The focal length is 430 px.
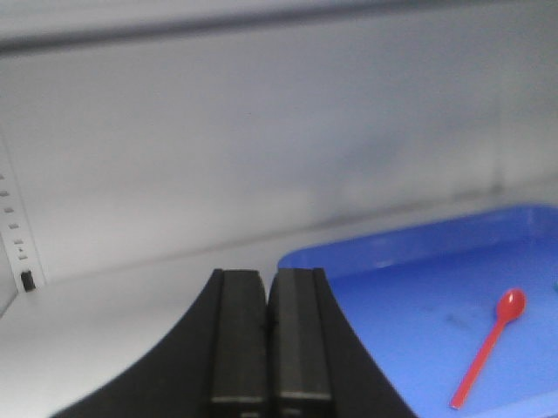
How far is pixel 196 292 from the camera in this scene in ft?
1.523

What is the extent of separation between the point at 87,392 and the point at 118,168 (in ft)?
0.887

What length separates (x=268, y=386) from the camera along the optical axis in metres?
0.075

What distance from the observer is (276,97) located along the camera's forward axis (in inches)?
21.78

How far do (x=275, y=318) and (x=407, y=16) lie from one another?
57.3 cm

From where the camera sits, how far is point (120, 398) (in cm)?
6.4

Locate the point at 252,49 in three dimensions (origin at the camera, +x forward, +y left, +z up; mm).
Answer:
(532, 24, 177)

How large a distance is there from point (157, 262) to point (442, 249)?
0.346 m

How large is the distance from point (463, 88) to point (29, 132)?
569 millimetres

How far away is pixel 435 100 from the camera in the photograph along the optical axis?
1.996 ft

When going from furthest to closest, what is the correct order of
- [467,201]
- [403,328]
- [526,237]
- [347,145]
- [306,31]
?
[467,201], [347,145], [306,31], [526,237], [403,328]

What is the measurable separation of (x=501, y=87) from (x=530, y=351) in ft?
1.453

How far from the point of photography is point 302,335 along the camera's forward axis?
0.086 meters

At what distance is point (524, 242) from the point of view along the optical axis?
0.475 metres

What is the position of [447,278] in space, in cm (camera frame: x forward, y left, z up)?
(42.0, -17.1, -8.4)

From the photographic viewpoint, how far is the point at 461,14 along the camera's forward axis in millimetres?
588

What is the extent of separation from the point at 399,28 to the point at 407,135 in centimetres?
14.4

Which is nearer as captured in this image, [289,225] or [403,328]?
[403,328]

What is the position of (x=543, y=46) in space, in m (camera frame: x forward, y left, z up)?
(0.630, -0.397, 0.213)

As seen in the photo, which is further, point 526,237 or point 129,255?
point 129,255

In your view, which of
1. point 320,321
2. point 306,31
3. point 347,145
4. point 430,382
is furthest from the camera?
point 347,145

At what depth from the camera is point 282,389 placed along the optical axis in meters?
0.072

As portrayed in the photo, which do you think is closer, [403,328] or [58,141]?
[403,328]
